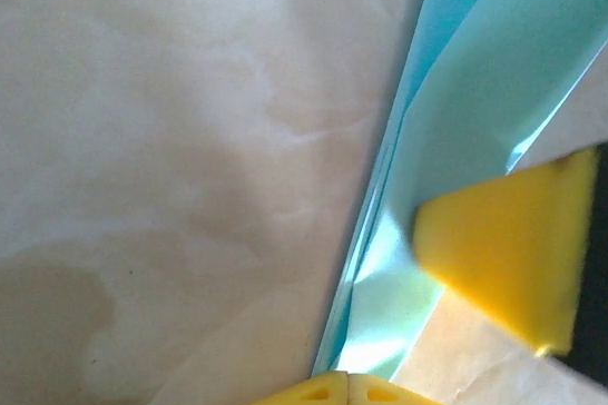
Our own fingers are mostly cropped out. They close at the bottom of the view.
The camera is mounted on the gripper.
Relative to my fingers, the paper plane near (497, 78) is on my right.
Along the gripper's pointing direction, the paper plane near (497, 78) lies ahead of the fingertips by 5.0 cm.
